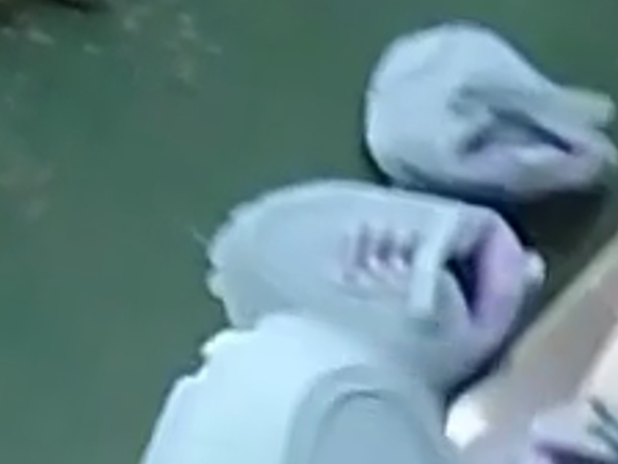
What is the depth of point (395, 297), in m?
0.801
